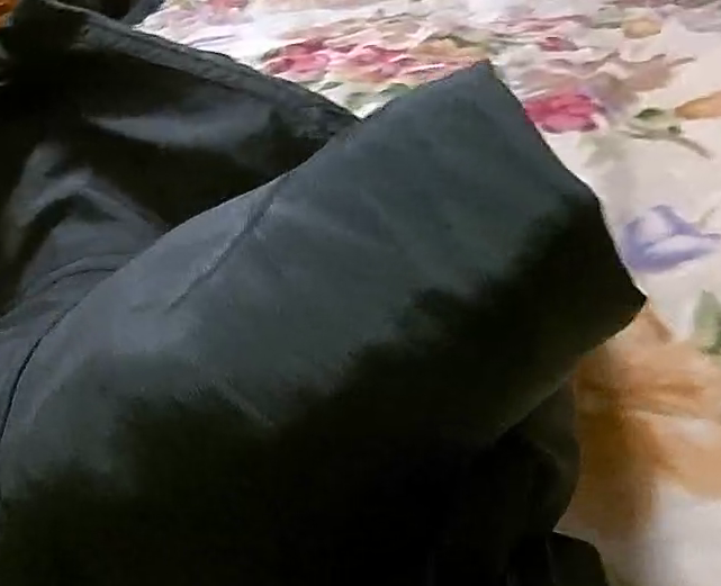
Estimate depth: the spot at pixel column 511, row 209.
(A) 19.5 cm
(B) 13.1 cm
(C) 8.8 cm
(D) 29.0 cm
C
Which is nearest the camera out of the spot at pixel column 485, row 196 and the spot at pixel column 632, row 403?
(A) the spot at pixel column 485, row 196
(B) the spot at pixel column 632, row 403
A
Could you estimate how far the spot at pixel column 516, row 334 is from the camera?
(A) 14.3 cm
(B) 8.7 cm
B
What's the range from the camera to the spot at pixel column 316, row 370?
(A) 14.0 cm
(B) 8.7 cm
B
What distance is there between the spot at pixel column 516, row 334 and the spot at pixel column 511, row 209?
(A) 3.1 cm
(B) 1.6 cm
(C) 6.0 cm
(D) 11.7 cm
B
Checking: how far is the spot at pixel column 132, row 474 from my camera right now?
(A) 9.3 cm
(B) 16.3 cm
A
